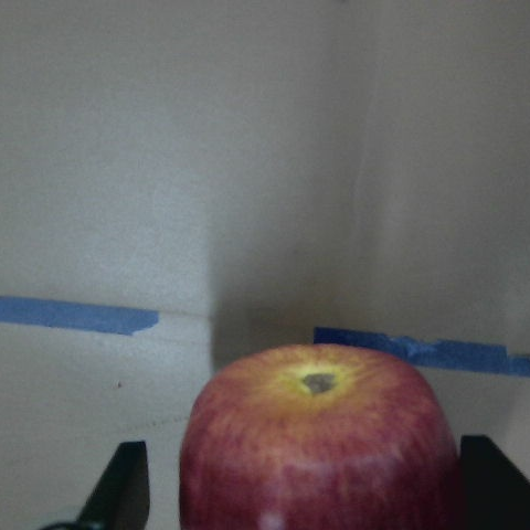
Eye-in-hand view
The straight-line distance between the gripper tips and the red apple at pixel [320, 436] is 4.8 centimetres.
